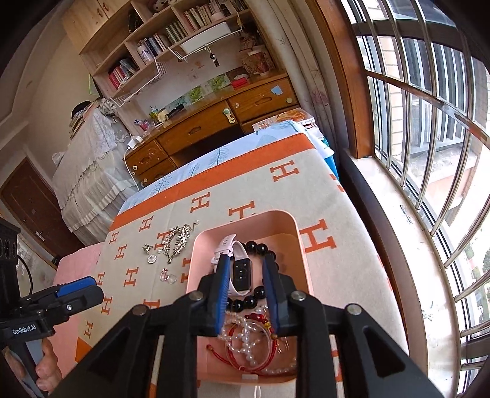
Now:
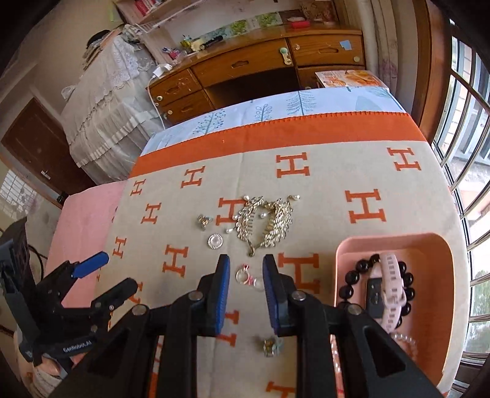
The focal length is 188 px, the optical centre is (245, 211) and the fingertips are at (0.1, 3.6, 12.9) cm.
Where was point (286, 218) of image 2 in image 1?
[186, 235]
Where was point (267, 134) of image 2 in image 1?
[190, 186]
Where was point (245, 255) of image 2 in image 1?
[166, 263]
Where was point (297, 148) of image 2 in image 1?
[205, 190]
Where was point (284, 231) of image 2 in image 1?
[184, 243]
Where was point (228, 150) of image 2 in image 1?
[167, 202]
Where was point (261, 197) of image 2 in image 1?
[177, 227]
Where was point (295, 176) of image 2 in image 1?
[200, 209]
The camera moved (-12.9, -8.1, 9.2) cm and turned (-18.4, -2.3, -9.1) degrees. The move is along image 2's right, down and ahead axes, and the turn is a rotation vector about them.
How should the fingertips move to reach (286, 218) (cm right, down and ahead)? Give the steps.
Same point in image 1: (186, 235)
Lens distortion: small
Without the rotation = (186, 235) rotated by (18.4, 2.3, 9.1) degrees = (195, 165)
Disparity in x = 195 - 286 = -91 px
Pixels from centre = 195 - 245 = -50 px
Depth = (focal length * move right - pixels from centre * move ahead) / disparity = (188 * (-12.9) - (-50) * 9.2) / (-91) = (-2425.2 - (-460)) / (-91) = -1965.2 / (-91) = 21.6 cm
Right of the camera = (x - centre x) * depth / focal length = (286 - 245) * 21.6 / 188 = 4.7 cm
Down from the camera = (y - centre y) * depth / focal length = (218 - 211) * 21.6 / 188 = 0.8 cm
Offset = (right, down, depth) - fingertips = (4.7, 0.8, 21.6) - (0.1, 3.6, 12.9) = (4.6, -2.8, 8.7) cm
Would the fingertips close on that exact spot? no
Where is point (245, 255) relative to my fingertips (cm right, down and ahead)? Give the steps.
Same point in image 1: (166, 263)
Lens distortion: too large to triangulate
Depth by eye ≈ 21.8 cm
Right of the camera ≈ 0.0 cm
Down from the camera ≈ 5.3 cm
Offset = (right, down, depth) - fingertips = (0.0, 5.3, 21.8) - (0.1, 3.6, 12.9) = (-0.1, 1.7, 8.9) cm
Would the fingertips close on that exact spot? no
